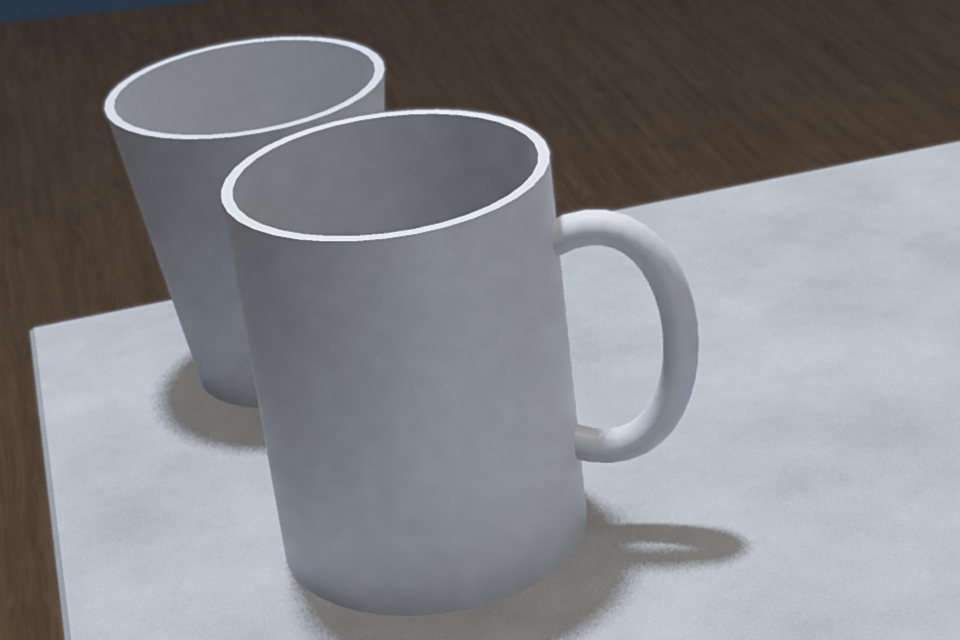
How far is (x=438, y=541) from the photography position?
1.904 feet

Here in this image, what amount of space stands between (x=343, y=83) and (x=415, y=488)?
19.8cm

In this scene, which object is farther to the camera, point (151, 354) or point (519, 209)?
point (151, 354)

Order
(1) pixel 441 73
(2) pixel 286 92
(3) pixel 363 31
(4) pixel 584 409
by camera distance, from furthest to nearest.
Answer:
(3) pixel 363 31
(1) pixel 441 73
(2) pixel 286 92
(4) pixel 584 409

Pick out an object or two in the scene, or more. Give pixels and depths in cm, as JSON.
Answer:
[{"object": "mug", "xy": [429, 355], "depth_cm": 55.6}]

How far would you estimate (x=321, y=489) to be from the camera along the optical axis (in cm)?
58.3

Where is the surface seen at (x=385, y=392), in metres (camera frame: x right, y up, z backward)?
(-0.025, -0.019, -0.560)

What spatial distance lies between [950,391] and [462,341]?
0.19m

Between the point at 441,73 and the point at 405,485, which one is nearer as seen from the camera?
the point at 405,485

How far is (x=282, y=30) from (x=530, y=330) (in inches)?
120.01

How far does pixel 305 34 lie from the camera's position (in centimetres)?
352.7

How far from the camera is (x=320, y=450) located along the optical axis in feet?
1.89

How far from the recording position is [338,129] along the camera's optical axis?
61.6 cm

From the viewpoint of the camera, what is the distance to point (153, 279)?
106.82 inches

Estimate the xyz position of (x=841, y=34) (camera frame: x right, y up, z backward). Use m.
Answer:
(0.550, 0.434, -3.241)

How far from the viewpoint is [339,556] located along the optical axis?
0.59 meters

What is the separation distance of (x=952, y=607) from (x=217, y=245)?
0.26m

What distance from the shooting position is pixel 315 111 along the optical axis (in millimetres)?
734
